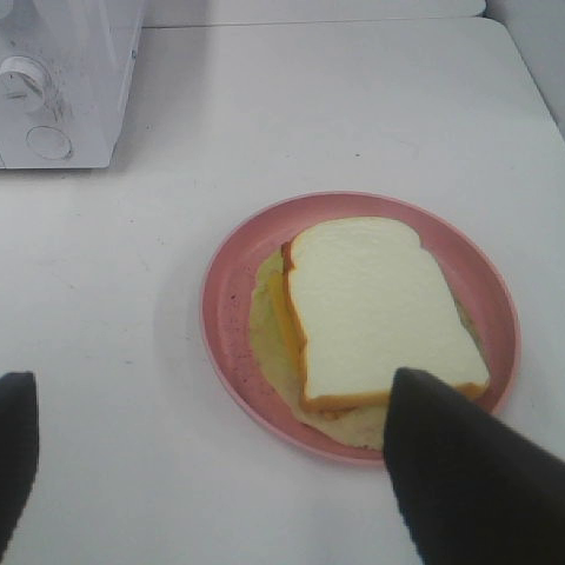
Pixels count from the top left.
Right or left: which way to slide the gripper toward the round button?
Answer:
Left
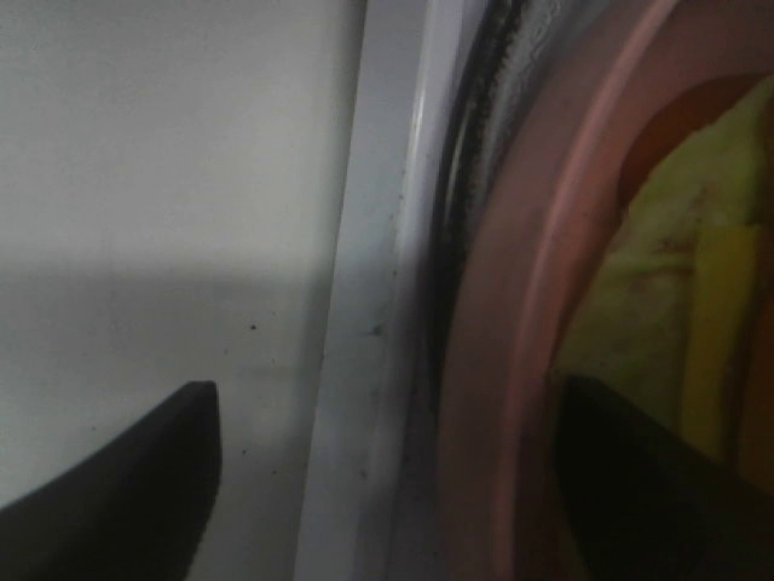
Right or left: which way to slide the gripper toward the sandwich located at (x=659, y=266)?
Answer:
Right
